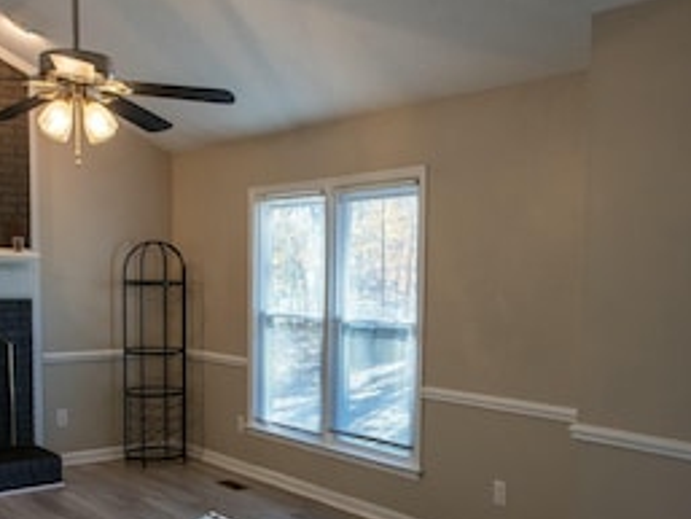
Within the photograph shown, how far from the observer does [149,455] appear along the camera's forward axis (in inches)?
260

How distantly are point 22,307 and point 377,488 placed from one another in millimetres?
2893

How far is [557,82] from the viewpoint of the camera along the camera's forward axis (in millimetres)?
3983

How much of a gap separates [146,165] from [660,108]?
4.52 metres

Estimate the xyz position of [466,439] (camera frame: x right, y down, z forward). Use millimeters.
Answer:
(657, 975, 4406)

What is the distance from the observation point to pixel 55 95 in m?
3.23

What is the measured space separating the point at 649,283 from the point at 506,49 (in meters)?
1.33

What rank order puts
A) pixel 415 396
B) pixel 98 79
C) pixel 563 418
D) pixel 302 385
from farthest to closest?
1. pixel 302 385
2. pixel 415 396
3. pixel 563 418
4. pixel 98 79

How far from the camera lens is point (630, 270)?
331 centimetres

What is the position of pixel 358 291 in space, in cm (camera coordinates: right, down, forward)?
(9, 21, 524)

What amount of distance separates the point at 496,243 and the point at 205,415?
3225 millimetres

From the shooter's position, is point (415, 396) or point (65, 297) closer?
point (415, 396)

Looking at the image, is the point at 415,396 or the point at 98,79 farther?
the point at 415,396

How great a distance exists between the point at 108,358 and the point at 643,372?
4.52 meters

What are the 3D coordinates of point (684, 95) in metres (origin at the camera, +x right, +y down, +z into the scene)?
(1.28, -0.61, 3.15)

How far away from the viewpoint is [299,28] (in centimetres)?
431

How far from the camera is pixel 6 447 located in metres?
5.94

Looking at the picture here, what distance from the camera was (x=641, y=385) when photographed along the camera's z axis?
3.25 m

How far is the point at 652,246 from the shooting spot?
3.24 metres

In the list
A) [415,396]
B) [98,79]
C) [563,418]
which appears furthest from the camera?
[415,396]

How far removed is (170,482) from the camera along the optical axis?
19.1ft

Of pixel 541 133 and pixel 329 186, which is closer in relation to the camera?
pixel 541 133

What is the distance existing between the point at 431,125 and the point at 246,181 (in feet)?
6.19
